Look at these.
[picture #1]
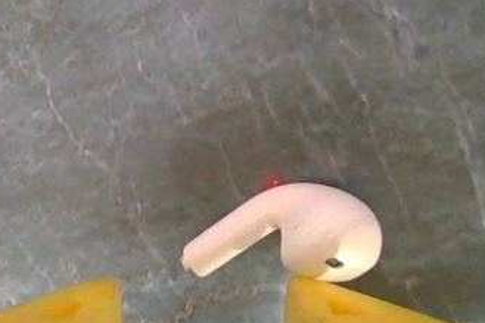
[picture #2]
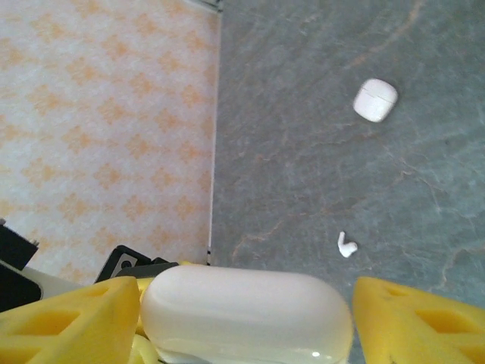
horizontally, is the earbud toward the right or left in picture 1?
Right
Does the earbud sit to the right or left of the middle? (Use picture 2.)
Right
